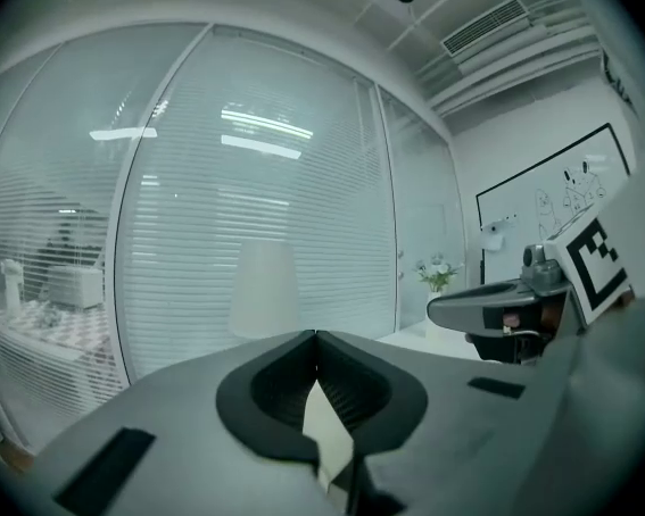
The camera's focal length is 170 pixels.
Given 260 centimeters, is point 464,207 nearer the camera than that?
yep
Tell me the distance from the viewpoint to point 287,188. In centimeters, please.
about 54.9 centimeters
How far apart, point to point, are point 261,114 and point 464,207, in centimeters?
about 174.6 centimeters
